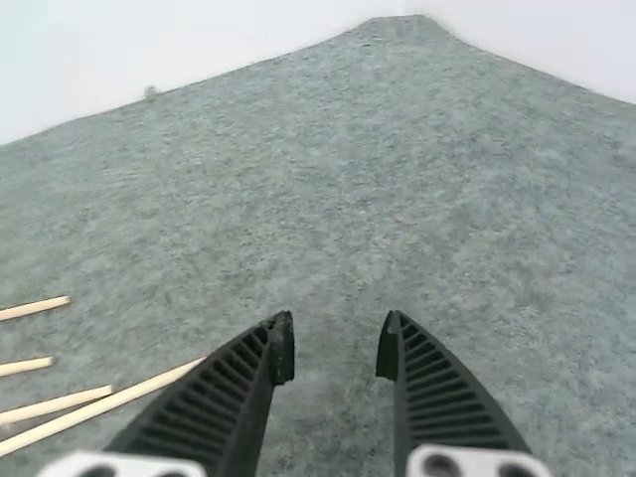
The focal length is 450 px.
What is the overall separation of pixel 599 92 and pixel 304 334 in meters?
0.306

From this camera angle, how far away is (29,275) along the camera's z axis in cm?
26.3

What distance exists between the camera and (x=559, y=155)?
0.988 ft

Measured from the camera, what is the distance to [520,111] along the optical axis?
338mm

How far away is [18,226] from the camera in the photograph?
0.294m

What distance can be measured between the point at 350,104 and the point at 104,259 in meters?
0.216

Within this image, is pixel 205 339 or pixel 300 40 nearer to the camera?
pixel 205 339

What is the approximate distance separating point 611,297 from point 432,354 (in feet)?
0.533

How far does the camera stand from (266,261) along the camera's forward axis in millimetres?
256

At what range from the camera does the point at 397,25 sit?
0.462 metres

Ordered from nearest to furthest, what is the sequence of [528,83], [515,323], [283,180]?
[515,323]
[283,180]
[528,83]

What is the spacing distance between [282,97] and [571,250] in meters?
0.251

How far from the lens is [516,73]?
37.7cm

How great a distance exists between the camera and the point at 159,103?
15.38 inches

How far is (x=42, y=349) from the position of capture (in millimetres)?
227

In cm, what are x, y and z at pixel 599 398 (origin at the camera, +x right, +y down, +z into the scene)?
(11.6, 6.8, 19.0)

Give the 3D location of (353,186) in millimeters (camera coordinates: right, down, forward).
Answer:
(17, -35, 295)

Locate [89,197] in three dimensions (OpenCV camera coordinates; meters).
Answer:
(-0.162, -0.029, 0.308)

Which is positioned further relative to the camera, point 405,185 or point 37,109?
point 37,109

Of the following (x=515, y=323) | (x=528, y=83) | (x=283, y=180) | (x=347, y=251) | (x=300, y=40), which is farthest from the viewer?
(x=300, y=40)

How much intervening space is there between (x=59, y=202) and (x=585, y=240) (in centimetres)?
33.2

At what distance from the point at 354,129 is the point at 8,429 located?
10.75 inches

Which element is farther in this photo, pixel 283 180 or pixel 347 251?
pixel 283 180
